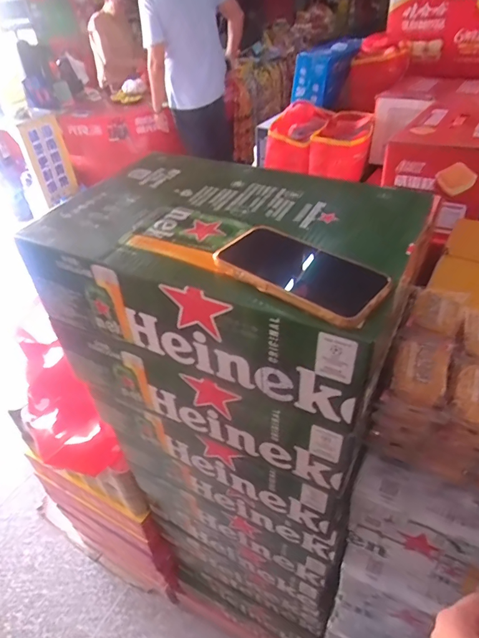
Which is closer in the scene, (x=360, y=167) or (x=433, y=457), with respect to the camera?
(x=433, y=457)

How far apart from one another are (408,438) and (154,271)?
0.345 m

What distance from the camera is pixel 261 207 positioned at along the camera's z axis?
0.491 meters

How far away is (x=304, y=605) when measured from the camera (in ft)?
2.641

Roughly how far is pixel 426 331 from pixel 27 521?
1.623m

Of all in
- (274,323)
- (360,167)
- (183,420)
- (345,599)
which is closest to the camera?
(274,323)

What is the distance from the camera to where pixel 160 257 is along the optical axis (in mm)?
419

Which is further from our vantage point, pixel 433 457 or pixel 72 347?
pixel 72 347

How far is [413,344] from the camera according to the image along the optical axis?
0.475m

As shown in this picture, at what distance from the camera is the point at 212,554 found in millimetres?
898

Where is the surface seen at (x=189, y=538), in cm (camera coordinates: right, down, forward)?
(-10.9, 47.8, 91.4)

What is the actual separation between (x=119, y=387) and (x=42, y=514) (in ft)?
4.280

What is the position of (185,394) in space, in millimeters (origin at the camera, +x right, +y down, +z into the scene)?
(-63, 87, 486)

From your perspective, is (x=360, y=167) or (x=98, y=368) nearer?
(x=98, y=368)

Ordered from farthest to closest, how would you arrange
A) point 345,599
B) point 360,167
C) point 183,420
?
point 360,167 → point 345,599 → point 183,420

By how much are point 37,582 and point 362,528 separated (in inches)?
52.27

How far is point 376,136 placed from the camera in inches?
44.59

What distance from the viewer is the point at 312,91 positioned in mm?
1277

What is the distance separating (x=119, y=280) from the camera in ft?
1.370

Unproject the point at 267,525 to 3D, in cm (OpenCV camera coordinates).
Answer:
(4.4, 32.0, 64.9)

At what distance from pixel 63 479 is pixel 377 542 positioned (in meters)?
0.801

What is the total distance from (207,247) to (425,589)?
0.550 m

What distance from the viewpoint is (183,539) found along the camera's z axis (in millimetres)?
954
